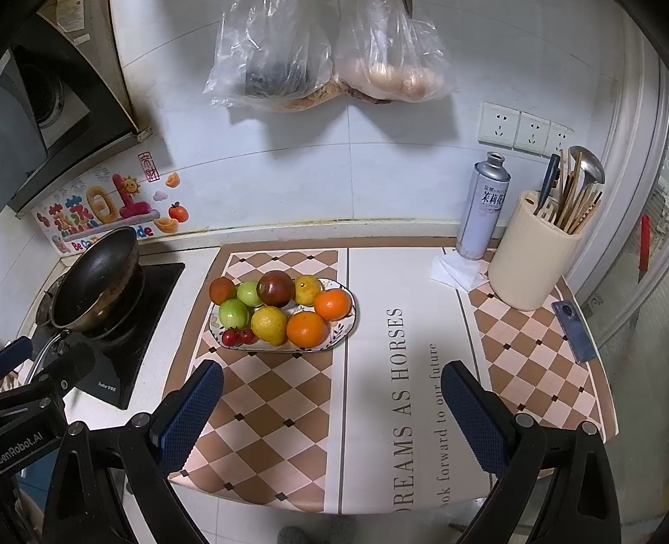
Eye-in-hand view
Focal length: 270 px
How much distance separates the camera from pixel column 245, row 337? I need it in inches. 16.9 inches
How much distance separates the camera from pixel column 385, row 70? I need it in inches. 11.3 inches
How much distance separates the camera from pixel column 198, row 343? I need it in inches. 18.3 inches
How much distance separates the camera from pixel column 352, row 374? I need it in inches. 16.1 inches
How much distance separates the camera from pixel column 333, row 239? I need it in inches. 25.3 inches
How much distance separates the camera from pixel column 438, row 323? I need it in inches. 18.1 inches
